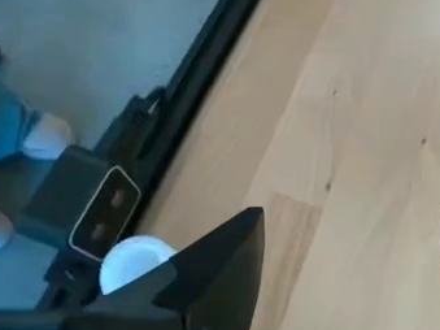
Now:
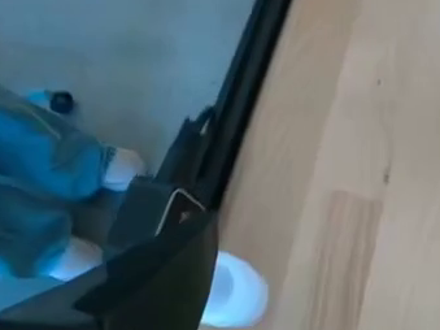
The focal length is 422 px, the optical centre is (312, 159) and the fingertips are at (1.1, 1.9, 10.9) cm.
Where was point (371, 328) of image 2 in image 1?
out of view
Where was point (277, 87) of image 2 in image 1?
[232, 81]
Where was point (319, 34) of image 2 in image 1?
[284, 35]
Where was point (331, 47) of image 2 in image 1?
[294, 50]
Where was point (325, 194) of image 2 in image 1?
[266, 194]
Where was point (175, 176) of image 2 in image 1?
[115, 152]
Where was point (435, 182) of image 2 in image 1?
[375, 197]
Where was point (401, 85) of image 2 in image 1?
[356, 99]
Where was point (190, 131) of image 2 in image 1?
[137, 109]
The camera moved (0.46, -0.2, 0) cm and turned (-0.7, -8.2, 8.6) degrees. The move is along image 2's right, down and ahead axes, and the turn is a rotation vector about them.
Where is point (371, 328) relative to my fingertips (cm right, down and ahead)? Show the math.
Same point in image 1: out of view, so can't triangulate
Depth by eye ~ 23.2 cm
Right of the camera = (x - centre x) * depth / focal length = (371 - 312) * 23.2 / 422 = 3.2 cm
Down from the camera = (y - centre y) * depth / focal length = (328 - 159) * 23.2 / 422 = 9.3 cm
Offset = (right, down, depth) - fingertips = (3.2, 9.3, 23.2) - (1.1, 1.9, 10.9) = (2.1, 7.4, 12.3) cm
Between the fingers? no
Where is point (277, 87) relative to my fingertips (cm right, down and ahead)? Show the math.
Same point in image 1: (232, 81)
Lens distortion: small
Corrected for the turn = (232, 81) rotated by (0.7, 8.2, -8.6) degrees = (282, 85)
Parallax in x = 282 - 277 = 5 px, too small to triangulate
Depth by eye ~ 29.5 cm
Right of the camera = (x - centre x) * depth / focal length = (277 - 312) * 29.5 / 422 = -2.4 cm
Down from the camera = (y - centre y) * depth / focal length = (87 - 159) * 29.5 / 422 = -5.0 cm
Offset = (right, down, depth) - fingertips = (-2.4, -5.0, 29.5) - (1.1, 1.9, 10.9) = (-3.5, -6.9, 18.6) cm
Between the fingers? no
